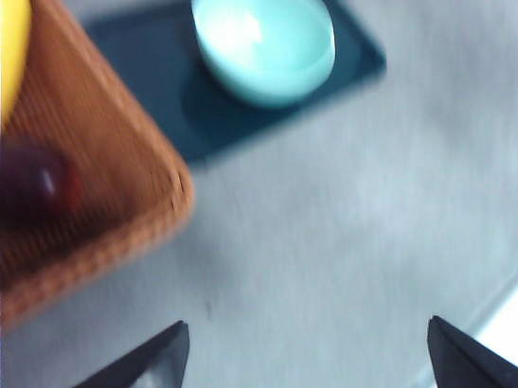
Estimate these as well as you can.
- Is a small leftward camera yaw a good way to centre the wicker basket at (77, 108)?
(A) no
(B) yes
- (B)
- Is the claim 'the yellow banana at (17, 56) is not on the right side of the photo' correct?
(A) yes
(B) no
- (A)
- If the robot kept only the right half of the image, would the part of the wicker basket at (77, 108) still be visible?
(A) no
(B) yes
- (A)
